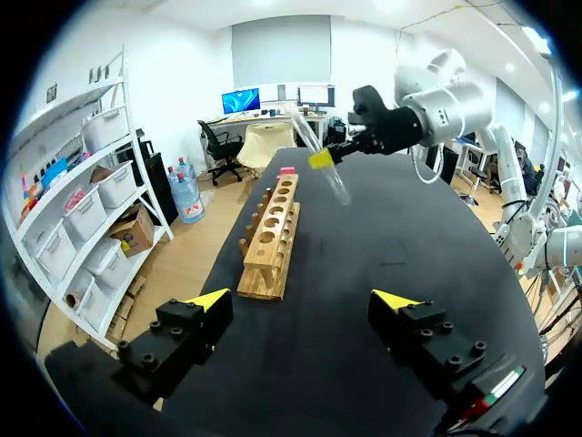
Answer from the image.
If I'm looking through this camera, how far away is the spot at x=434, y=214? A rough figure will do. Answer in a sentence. The spot at x=434, y=214 sits 43 cm from the camera.
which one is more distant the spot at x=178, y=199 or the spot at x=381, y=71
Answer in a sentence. Between the spot at x=178, y=199 and the spot at x=381, y=71, the object deeper in the scene is the spot at x=381, y=71.
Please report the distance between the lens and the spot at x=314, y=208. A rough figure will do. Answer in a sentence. In camera coordinates, the spot at x=314, y=208 has a depth of 45 cm.
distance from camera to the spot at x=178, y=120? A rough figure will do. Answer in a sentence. The spot at x=178, y=120 lies at roughly 181 cm from the camera.
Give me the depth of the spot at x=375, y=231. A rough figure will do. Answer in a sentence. Along the camera's viewing axis, the spot at x=375, y=231 is 38 cm out.
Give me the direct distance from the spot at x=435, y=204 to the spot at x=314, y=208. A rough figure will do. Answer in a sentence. A straight line from the spot at x=435, y=204 to the spot at x=314, y=208 would be 37 cm long.
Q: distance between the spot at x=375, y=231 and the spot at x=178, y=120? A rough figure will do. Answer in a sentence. Between the spot at x=375, y=231 and the spot at x=178, y=120, the distance is 256 cm.
